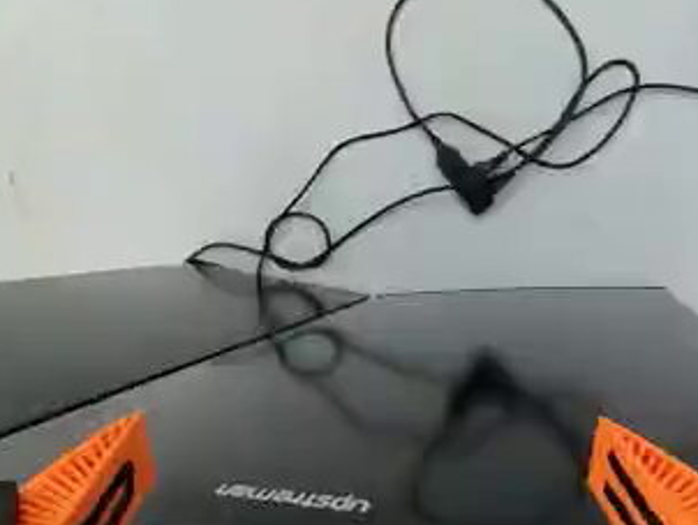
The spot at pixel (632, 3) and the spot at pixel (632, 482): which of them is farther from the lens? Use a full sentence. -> Ranking the spot at pixel (632, 3) and the spot at pixel (632, 482) by depth, the farther comes out as the spot at pixel (632, 3).
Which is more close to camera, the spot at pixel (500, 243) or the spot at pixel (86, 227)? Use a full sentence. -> Comparing the spot at pixel (500, 243) with the spot at pixel (86, 227), the nearer to the camera is the spot at pixel (500, 243).
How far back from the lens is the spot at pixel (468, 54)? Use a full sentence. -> The estimated depth of the spot at pixel (468, 54) from the camera is 91.8 centimeters.
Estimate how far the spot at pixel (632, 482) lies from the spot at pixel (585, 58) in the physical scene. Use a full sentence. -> The spot at pixel (632, 482) lies at a distance from the spot at pixel (585, 58) of about 84.1 centimeters.
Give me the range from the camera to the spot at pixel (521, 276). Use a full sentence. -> The camera is separated from the spot at pixel (521, 276) by 90.7 centimeters.
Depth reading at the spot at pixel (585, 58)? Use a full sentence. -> In camera coordinates, the spot at pixel (585, 58) has a depth of 85.0 centimeters.
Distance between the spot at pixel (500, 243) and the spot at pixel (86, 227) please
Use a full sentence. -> Going straight from the spot at pixel (500, 243) to the spot at pixel (86, 227) covers 89.5 centimeters.
